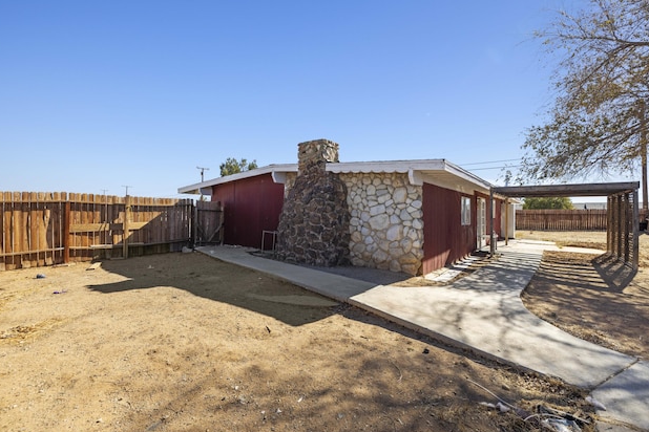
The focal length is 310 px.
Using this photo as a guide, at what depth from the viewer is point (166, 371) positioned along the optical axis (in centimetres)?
298

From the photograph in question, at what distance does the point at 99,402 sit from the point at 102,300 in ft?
10.7

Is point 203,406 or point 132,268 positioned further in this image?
point 132,268

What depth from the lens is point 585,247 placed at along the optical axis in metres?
15.0

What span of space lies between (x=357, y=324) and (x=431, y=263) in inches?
163

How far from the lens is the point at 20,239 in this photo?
7.32m

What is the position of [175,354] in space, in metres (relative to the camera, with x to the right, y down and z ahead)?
(-1.59, 1.49, 3.31)

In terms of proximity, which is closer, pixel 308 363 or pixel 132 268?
pixel 308 363

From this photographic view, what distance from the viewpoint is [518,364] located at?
10.7 feet

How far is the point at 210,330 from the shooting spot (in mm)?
3986

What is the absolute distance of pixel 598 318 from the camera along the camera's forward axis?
16.4ft

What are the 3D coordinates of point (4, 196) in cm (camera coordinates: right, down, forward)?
(-733, -45, 702)

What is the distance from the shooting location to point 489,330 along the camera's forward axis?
412 cm

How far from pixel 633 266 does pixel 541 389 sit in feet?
29.2

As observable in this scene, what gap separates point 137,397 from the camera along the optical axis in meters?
2.57

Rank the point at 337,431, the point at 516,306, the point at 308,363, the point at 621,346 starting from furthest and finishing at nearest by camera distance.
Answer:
the point at 516,306, the point at 621,346, the point at 308,363, the point at 337,431

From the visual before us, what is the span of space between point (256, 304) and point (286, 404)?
273 centimetres

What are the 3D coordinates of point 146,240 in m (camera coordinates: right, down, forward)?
(-5.74, 0.79, 9.94)

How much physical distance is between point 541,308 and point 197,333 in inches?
217

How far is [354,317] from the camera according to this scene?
4.77 metres

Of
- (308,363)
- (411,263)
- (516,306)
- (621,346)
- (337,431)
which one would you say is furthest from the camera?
(411,263)

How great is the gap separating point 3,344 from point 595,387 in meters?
6.10

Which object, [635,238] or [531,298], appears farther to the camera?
[635,238]
